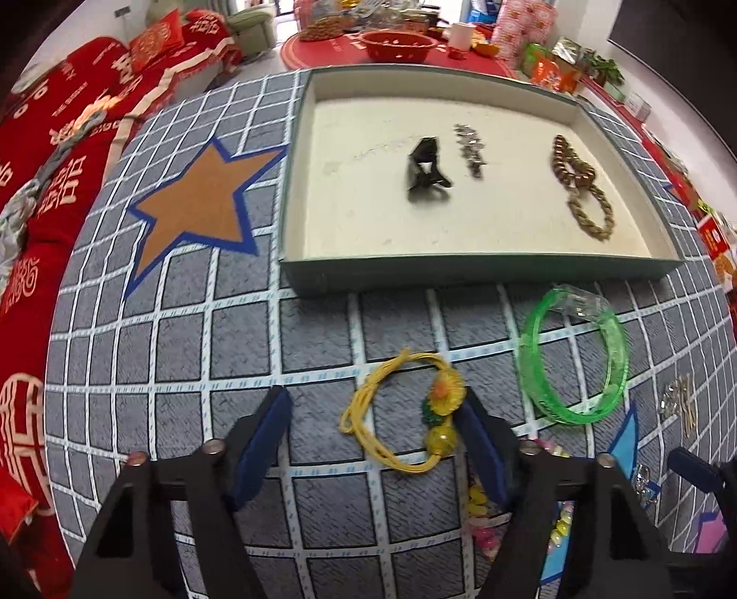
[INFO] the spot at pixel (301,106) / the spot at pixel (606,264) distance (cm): 21.6
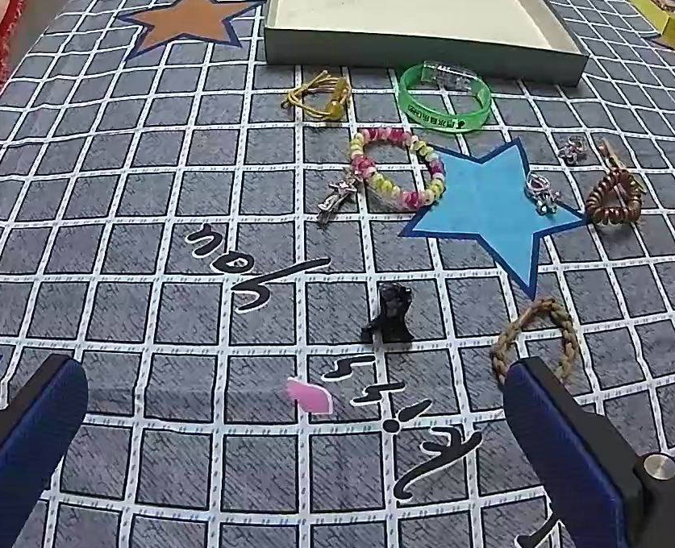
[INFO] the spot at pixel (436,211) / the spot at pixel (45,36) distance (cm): 42.1
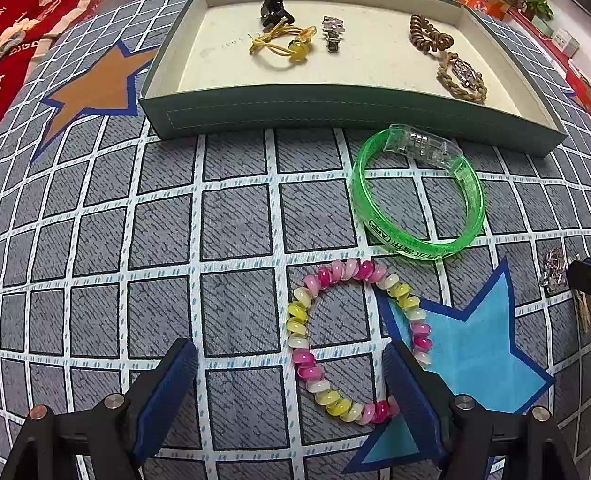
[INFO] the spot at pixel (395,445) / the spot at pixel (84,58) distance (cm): 40.9
